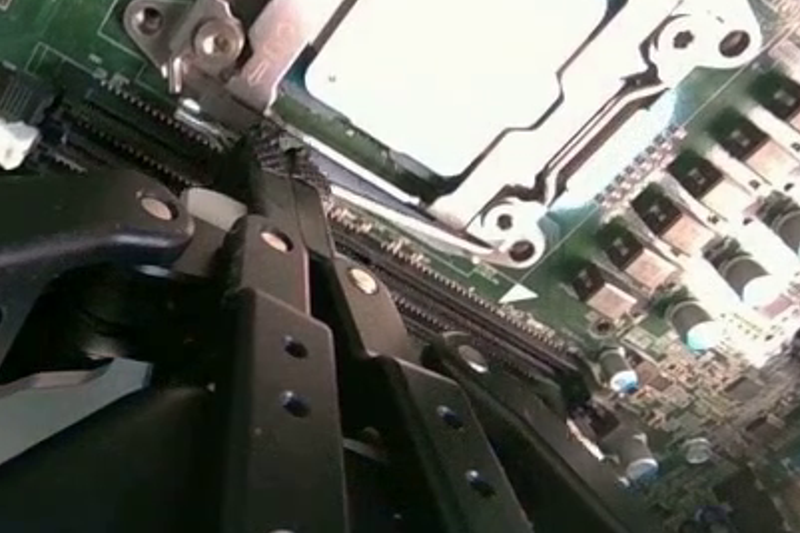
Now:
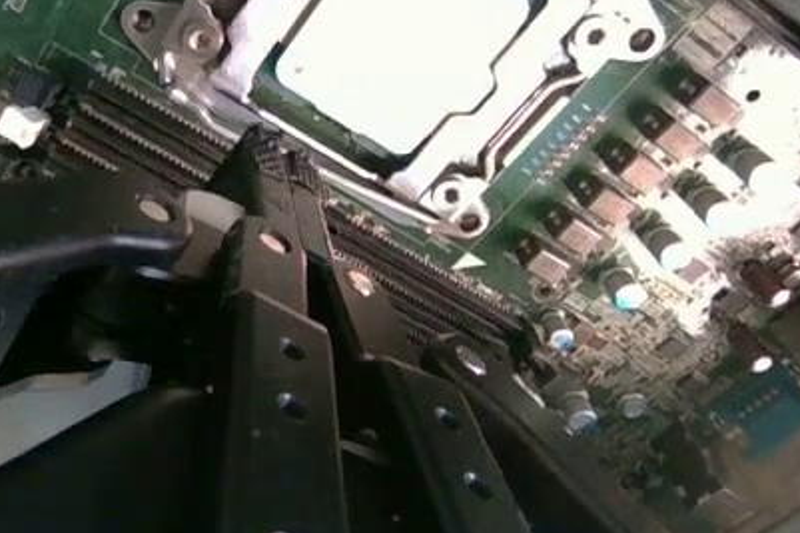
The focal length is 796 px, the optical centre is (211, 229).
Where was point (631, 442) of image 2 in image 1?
[691, 489]
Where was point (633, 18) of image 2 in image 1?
[727, 18]
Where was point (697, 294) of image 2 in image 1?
[777, 330]
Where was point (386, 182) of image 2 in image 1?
[429, 207]
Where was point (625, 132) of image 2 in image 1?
[706, 150]
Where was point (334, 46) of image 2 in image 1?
[373, 51]
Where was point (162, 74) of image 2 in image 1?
[171, 82]
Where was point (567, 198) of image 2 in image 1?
[635, 224]
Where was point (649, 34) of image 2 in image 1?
[743, 37]
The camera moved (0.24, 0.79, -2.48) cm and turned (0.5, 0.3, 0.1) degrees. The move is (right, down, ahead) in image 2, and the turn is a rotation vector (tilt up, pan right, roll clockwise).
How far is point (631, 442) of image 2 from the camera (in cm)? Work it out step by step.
In image 1: (691, 489)
Lens distortion: small
Corrected for the turn = (691, 489) rotated by (-0.5, -0.3, -0.1) degrees = (687, 495)
Disparity in x = 687 - 631 = 56 px
Pixels from centre = 687 - 211 = 476 px
Depth = (focal length * move right - pixels from centre * move ahead) / disparity = (796 * 0.24 - 476 * (-2.48)) / 56 = (191.04 - (-1180.48)) / 56 = 1371.52 / 56 = 24.5 cm
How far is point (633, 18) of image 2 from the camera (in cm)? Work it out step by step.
In image 1: (727, 18)
Lens distortion: small
Corrected for the turn = (727, 18) rotated by (-0.5, -0.3, -0.1) degrees = (720, 25)
Disparity in x = 720 - 633 = 87 px
Pixels from centre = 720 - 211 = 509 px
Depth = (focal length * move right - pixels from centre * move ahead) / disparity = (796 * 0.24 - 509 * (-2.48)) / 87 = (191.04 - (-1262.32)) / 87 = 1453.36 / 87 = 16.7 cm
